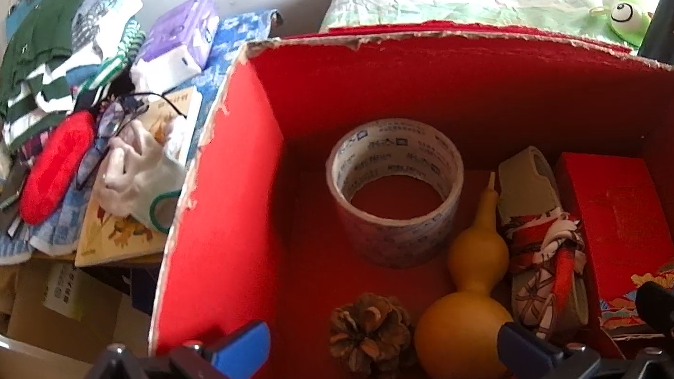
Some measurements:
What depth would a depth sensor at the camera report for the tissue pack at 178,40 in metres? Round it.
The tissue pack at 178,40 lies at roughly 0.34 m from the camera.
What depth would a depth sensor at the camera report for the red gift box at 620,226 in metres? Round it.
The red gift box at 620,226 lies at roughly 0.20 m from the camera.
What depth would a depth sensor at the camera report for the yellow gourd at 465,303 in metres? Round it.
The yellow gourd at 465,303 lies at roughly 0.19 m from the camera.
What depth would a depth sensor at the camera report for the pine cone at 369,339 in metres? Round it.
The pine cone at 369,339 lies at roughly 0.19 m from the camera.
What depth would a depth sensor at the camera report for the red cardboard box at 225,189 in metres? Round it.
The red cardboard box at 225,189 lies at roughly 0.16 m from the camera.
